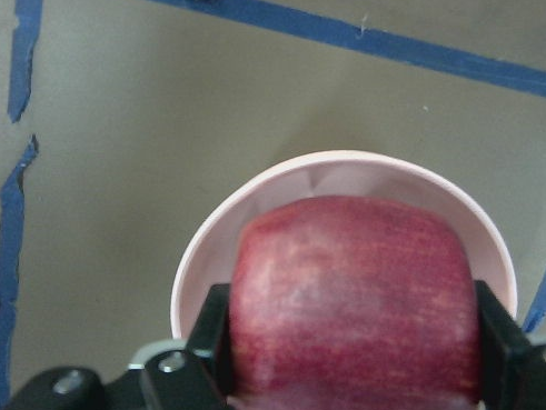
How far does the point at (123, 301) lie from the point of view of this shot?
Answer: About 24.4 centimetres.
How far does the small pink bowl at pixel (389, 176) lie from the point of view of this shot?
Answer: About 20.7 centimetres.
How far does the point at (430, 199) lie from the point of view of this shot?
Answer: About 21.2 centimetres.
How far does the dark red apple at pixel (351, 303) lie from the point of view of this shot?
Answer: About 12.6 centimetres.
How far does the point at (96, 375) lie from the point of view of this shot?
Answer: About 10.8 centimetres.
